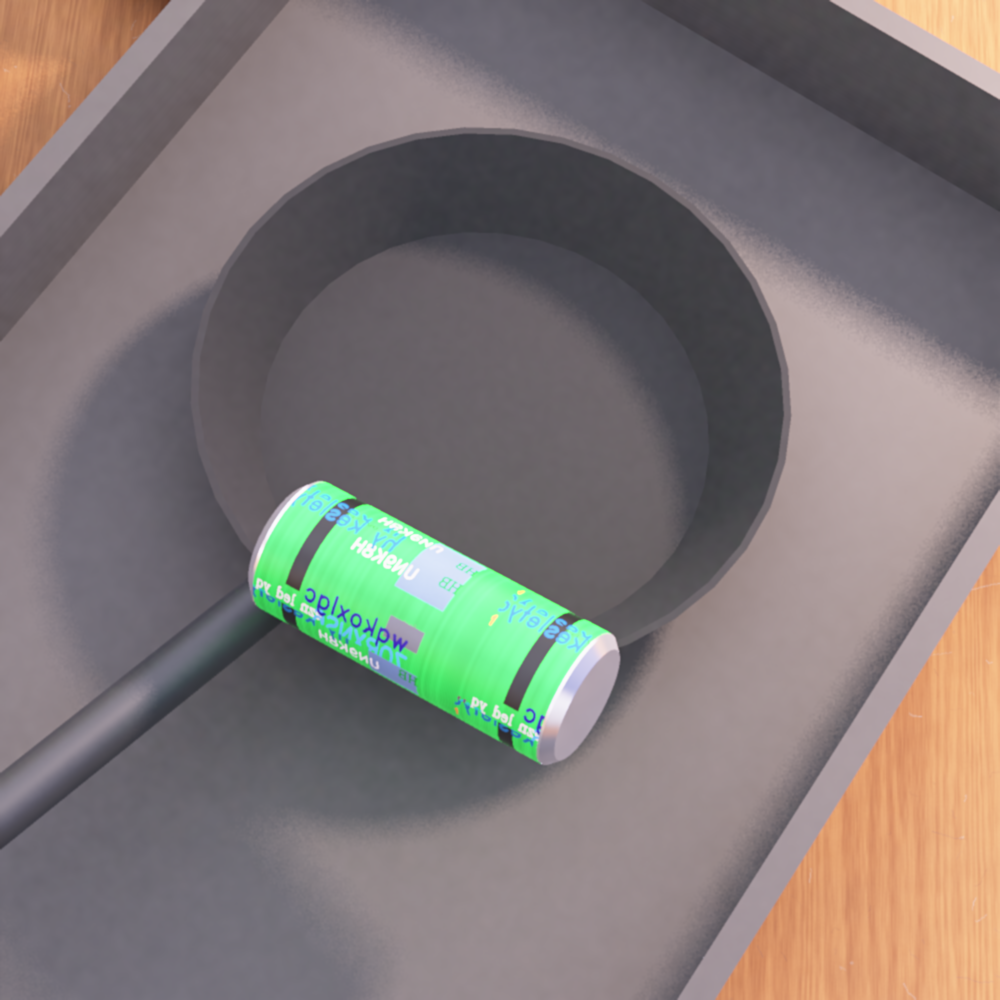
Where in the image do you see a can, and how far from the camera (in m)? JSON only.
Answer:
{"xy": [434, 621], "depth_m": 0.932}

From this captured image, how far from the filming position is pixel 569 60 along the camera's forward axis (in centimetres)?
115.8

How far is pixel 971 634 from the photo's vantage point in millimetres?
1066

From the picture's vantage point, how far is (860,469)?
1088mm

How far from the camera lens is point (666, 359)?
1097 millimetres

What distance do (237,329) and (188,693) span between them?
0.538 feet

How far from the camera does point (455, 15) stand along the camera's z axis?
1162 mm

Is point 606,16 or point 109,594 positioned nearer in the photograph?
point 109,594

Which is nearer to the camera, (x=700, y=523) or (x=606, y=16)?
(x=700, y=523)

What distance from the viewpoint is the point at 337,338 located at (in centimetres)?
108.9

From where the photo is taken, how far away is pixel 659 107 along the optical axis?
1.15m

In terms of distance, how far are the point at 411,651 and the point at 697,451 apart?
0.20m

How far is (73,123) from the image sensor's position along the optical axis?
104.2 cm

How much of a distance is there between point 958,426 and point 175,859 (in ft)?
1.22

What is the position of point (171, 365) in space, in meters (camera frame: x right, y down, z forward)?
(-0.136, -0.056, 1.083)

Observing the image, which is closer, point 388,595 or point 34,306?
point 388,595

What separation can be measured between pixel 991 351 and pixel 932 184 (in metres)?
0.08

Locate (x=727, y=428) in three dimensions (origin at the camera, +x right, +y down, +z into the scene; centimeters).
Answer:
(9.4, -2.9, 107.5)
